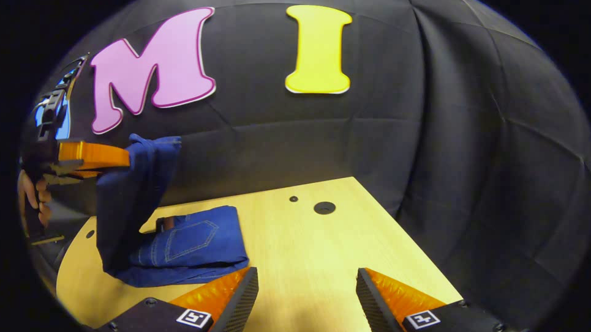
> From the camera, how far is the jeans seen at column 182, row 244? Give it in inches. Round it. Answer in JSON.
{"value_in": 13}
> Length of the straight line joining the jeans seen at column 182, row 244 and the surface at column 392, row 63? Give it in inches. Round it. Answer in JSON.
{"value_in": 28}
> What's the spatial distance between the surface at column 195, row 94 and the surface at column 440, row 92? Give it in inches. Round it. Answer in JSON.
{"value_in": 27}
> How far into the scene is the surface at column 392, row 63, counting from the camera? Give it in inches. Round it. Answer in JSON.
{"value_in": 17}
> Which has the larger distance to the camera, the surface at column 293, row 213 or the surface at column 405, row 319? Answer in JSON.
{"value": "surface at column 293, row 213"}
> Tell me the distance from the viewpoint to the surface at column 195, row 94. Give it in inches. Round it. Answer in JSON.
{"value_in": 14}
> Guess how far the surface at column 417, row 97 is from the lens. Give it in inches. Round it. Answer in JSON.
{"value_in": 19}
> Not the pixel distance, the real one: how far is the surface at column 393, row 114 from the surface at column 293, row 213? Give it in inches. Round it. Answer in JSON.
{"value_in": 17}
